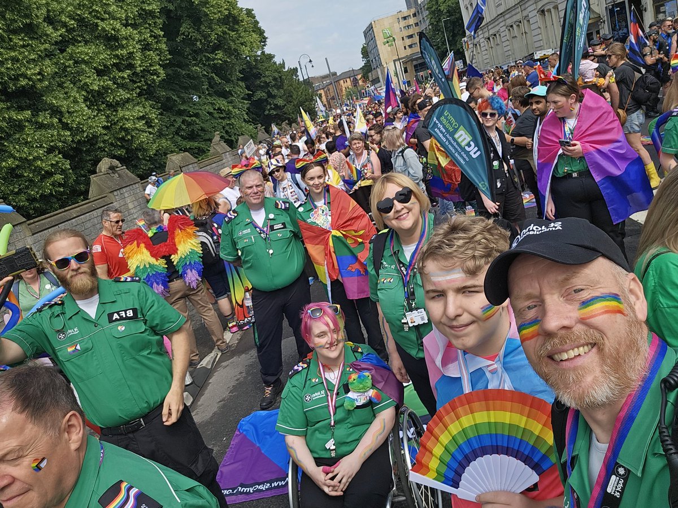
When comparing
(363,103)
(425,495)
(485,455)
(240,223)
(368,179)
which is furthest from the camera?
(363,103)

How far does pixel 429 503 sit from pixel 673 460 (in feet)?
7.45

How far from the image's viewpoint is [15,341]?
2939 mm

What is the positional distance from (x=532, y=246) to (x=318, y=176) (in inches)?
170

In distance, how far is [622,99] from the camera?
881 cm

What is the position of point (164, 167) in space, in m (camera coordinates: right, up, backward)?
(-8.90, 4.38, -25.42)

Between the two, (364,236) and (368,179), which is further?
(368,179)

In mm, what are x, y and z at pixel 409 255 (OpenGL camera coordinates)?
(483, -10, -3404)

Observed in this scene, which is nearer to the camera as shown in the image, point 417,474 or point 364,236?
point 417,474

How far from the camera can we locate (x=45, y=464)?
1.73 metres

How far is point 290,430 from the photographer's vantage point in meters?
3.30

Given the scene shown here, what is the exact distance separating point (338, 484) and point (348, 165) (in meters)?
7.01

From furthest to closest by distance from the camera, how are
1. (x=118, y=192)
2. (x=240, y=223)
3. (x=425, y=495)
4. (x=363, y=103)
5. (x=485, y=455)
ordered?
(x=363, y=103)
(x=118, y=192)
(x=240, y=223)
(x=425, y=495)
(x=485, y=455)

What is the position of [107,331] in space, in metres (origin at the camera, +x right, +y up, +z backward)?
(-1.42, -0.48, -3.07)

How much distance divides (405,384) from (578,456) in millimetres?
2582

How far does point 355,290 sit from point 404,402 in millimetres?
1359

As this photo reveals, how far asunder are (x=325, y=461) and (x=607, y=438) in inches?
88.5

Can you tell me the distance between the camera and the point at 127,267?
645 cm

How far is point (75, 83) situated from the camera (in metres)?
20.2

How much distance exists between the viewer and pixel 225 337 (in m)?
7.70

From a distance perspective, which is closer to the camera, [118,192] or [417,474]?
[417,474]

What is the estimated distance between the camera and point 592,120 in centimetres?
471

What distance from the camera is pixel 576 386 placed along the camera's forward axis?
4.33 ft
